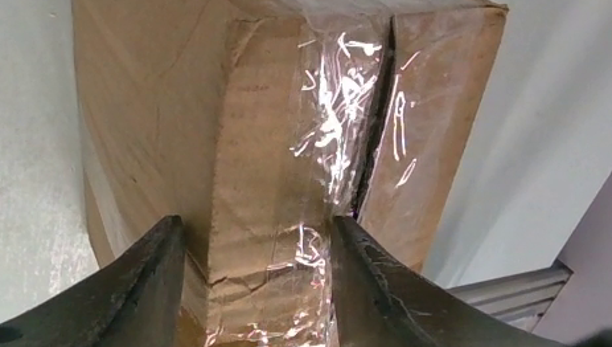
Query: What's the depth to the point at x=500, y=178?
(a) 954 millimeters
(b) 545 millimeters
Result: (b)
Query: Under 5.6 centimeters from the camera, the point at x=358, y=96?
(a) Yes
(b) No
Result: (b)
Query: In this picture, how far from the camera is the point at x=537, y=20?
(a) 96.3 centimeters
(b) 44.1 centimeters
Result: (b)
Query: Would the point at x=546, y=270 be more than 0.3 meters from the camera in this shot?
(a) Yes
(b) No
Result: (a)
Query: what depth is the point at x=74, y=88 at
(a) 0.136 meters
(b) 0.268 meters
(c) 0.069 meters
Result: (b)
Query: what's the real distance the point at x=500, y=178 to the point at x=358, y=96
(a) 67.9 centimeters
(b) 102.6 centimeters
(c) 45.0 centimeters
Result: (c)
